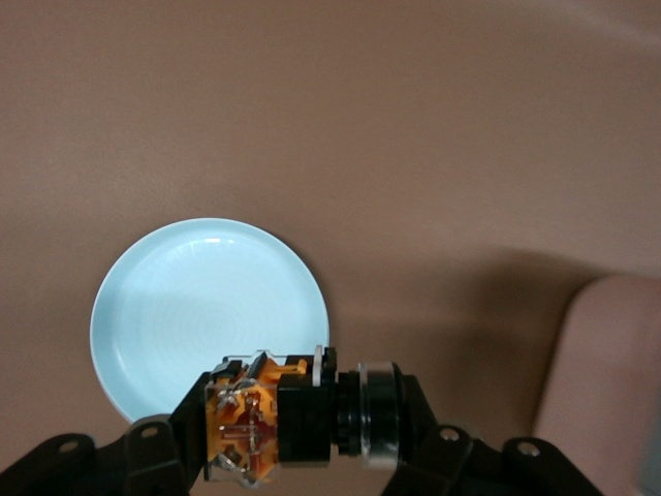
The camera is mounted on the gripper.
Input: What's the length of the vector from the point at (x=290, y=475) to the orange switch located at (x=301, y=420), in cm? Answer in a sentence.
Output: As the crow flies, the point at (x=290, y=475) to the orange switch located at (x=301, y=420) is 26.2 centimetres.
Input: depth of the point at (x=402, y=102)
[cm] Answer in a sentence.
Output: In this image, the depth of the point at (x=402, y=102) is roughly 33.9 centimetres.
Input: From where the camera stands, is the blue plate located at (x=196, y=311) or the orange switch located at (x=301, y=420) closer? Answer in a sentence.
Output: Between the orange switch located at (x=301, y=420) and the blue plate located at (x=196, y=311), the nearer to the camera turns out to be the orange switch.
Input: How far are the point at (x=175, y=276) and the blue plate located at (x=196, y=311) from each other, in cm? Answer in a sentence.
Output: Taking depth into account, the point at (x=175, y=276) and the blue plate located at (x=196, y=311) are 3.4 centimetres apart.
Input: What distance is the point at (x=413, y=469) from the camera at, in cm? Answer in a sentence.
Output: The camera sees the point at (x=413, y=469) at a depth of 8.9 centimetres.
Input: Estimate how far from the lens the point at (x=106, y=56) is. [cm] Answer in a sentence.
Output: The estimated depth of the point at (x=106, y=56) from the camera is 31.6 centimetres.
Input: 19 centimetres — is the point at (x=290, y=475) closer than that to the camera? True or false?
Output: false
Input: Can you tell how far the point at (x=175, y=276) is from the camera, in cm? Answer in a sentence.
Output: The point at (x=175, y=276) is at a depth of 32.5 centimetres.
